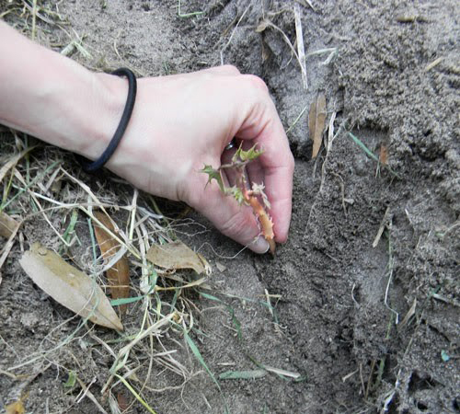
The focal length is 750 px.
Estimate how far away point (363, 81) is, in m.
0.474
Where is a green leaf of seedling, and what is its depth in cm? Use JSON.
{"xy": [247, 154], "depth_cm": 41.5}
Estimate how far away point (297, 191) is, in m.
0.505
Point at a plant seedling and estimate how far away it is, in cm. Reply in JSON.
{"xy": [246, 189], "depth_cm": 44.2}
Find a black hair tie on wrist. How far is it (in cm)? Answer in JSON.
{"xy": [120, 124], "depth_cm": 44.2}
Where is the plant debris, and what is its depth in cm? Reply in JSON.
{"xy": [69, 286], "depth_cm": 43.7}
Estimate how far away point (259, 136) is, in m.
0.483
